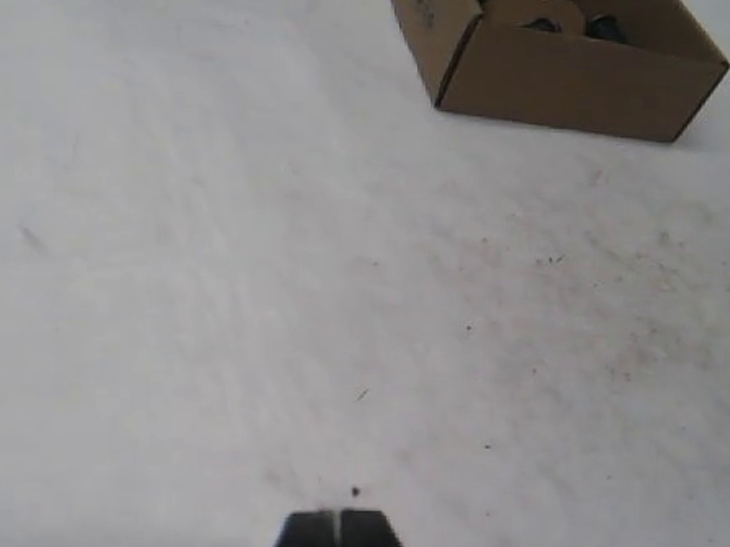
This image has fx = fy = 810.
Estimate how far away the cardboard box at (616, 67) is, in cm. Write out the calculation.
True span ≈ 15.9 cm
Edge pixels: (418, 67), (727, 67)
Span in the image = 727 - 418 = 309 px
Depth = focal length · true span / span in the image = 810 · 15.9 / 309 = 41.7 cm
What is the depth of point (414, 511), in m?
0.25
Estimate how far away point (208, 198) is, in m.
0.32
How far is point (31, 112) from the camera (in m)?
0.32
